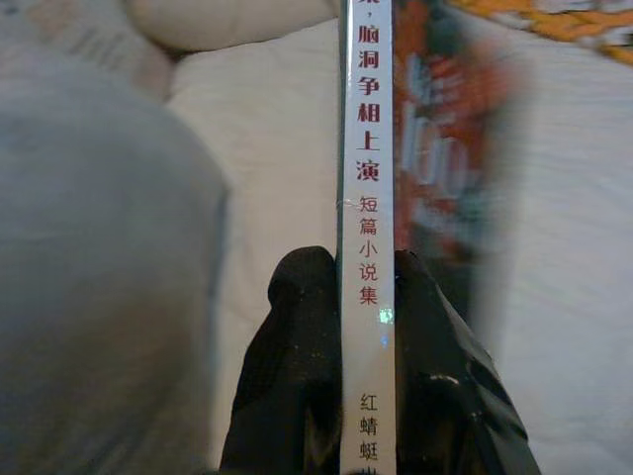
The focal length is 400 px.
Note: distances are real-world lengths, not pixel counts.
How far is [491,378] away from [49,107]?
346 mm

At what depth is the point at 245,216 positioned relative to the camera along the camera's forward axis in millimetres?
478

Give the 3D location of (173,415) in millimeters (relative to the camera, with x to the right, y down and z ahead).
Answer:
(-103, 124, 280)

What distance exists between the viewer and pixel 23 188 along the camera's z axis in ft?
0.785

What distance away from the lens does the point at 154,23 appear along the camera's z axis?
952 millimetres

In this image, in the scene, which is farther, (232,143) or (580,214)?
(232,143)

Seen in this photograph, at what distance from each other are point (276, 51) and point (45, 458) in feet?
2.951

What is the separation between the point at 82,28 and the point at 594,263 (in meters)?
0.780

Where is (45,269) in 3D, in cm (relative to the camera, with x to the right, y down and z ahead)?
(-15.4, 1.7, 22.4)

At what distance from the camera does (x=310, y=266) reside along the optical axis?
3.40 inches

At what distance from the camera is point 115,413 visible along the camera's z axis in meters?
0.236

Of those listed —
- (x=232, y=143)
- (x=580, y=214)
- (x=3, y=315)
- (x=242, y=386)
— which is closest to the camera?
(x=242, y=386)

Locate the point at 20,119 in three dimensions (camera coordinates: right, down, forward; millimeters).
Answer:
(-205, -81, 271)

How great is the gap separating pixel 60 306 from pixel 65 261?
2.7cm

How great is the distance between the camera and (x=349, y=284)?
73mm

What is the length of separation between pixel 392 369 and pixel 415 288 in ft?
0.055

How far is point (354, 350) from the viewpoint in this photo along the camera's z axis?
0.230 ft

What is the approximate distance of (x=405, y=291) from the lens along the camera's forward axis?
7.8 cm

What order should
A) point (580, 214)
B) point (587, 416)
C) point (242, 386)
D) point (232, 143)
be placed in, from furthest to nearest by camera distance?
point (232, 143) > point (580, 214) > point (587, 416) > point (242, 386)

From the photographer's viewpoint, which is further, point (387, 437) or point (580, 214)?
point (580, 214)

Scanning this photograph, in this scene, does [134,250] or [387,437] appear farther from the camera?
[134,250]

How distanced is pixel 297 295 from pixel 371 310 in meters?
0.014

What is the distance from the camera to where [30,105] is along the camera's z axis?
0.286m
